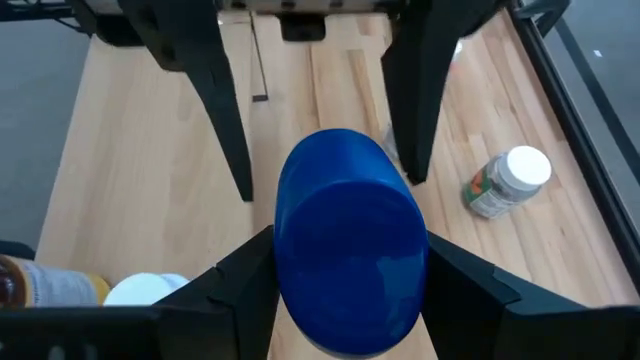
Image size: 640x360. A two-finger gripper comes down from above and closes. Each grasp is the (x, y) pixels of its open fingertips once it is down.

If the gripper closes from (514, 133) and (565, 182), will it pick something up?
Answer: No

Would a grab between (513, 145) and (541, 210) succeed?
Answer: Yes

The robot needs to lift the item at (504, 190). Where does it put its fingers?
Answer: [[486, 152], [537, 204]]

